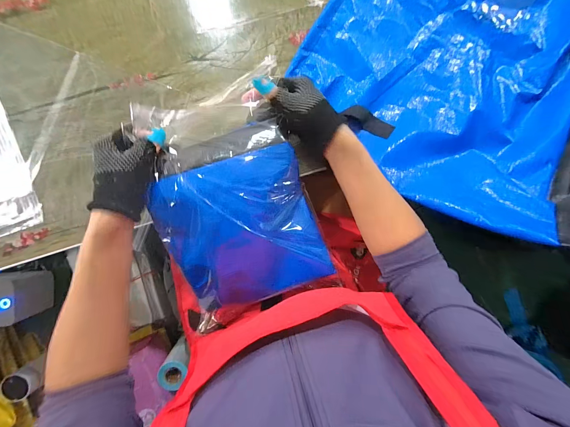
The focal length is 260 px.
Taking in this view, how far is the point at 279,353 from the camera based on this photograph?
0.797 feet

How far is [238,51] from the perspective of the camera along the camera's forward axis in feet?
1.41

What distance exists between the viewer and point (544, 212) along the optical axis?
0.36 metres

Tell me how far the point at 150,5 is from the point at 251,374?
533mm

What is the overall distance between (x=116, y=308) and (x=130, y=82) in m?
0.33

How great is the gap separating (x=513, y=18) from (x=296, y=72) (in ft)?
1.26

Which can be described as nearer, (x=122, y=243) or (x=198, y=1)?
(x=122, y=243)

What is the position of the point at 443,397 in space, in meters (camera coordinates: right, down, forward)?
(0.111, 0.129, 0.186)

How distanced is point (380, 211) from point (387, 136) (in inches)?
5.79

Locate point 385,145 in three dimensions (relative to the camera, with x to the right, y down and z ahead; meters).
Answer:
(0.157, -0.106, 0.414)

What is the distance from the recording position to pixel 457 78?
17.52 inches

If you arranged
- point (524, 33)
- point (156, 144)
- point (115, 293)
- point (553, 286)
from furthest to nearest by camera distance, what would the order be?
point (553, 286), point (524, 33), point (156, 144), point (115, 293)

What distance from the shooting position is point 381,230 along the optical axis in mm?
354

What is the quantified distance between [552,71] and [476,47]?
120mm

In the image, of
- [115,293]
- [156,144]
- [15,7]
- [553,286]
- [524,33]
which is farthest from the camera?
[553,286]

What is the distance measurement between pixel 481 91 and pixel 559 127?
0.12 meters

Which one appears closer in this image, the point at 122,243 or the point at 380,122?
the point at 122,243

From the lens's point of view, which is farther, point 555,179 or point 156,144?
point 555,179

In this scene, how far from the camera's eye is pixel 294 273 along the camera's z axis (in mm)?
372

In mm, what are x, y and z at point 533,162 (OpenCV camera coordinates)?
(383, -78, 407)

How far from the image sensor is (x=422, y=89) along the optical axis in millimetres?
443

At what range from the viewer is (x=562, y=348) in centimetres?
101.2

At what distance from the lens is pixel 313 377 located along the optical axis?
0.719ft
